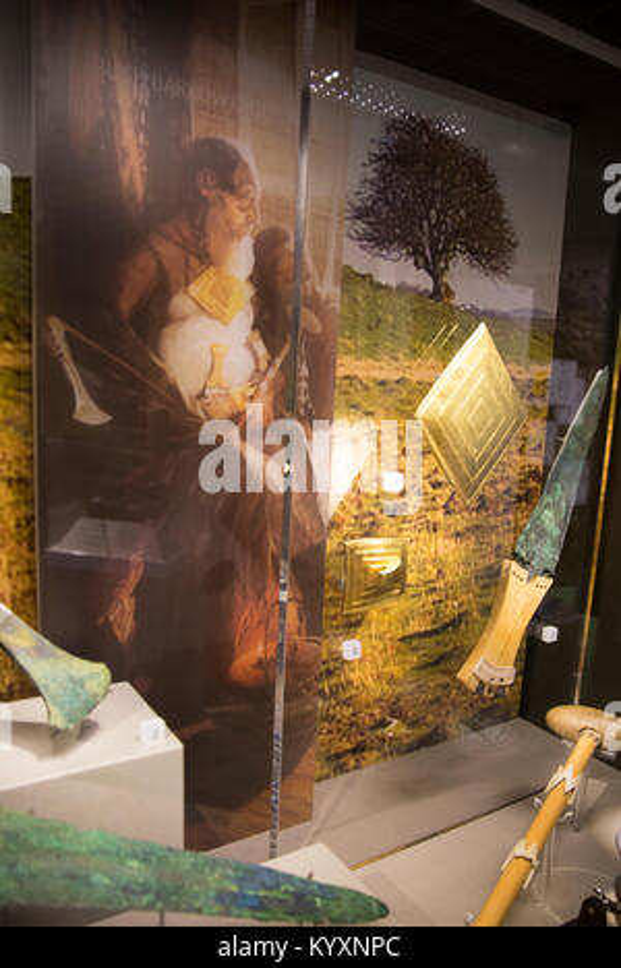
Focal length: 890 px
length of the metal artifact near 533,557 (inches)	14.7
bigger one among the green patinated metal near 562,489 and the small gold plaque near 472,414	green patinated metal
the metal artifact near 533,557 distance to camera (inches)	37.7
